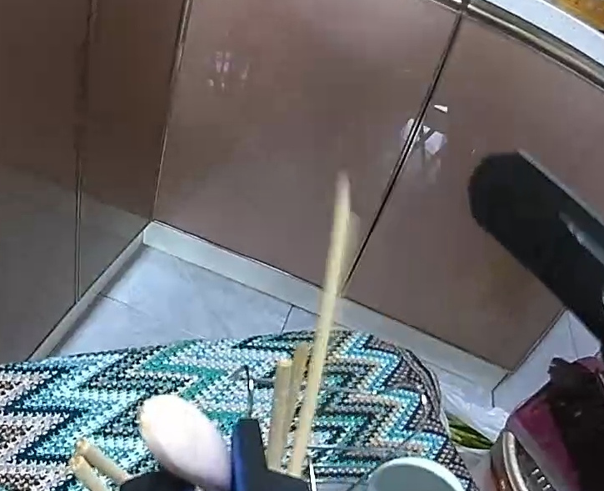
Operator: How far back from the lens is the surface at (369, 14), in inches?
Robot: 31.0 inches
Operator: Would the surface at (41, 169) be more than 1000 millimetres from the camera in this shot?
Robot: No
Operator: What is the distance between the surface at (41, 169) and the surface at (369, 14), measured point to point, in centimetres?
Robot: 56.6 centimetres
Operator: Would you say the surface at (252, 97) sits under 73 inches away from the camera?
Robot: Yes
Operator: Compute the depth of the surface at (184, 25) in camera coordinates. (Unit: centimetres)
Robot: 85.7 centimetres
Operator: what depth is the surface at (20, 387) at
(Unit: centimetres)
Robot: 30.8 centimetres
